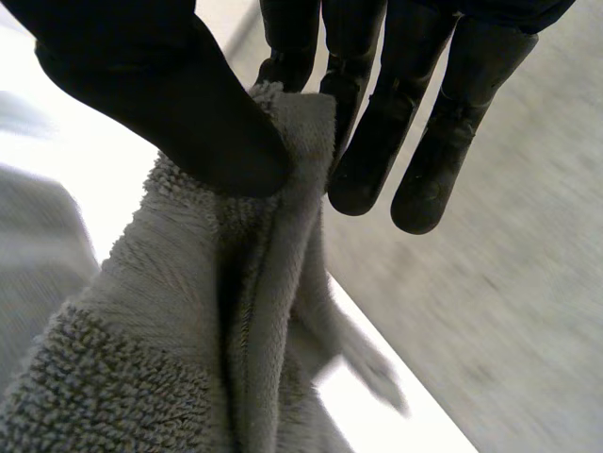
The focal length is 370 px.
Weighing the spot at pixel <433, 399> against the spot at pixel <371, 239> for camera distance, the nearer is the spot at pixel <433, 399>.
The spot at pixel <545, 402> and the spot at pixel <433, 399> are 13.2 cm apart.
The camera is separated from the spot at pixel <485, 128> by 52.1 cm.
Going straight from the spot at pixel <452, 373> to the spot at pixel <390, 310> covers 11.8 cm.
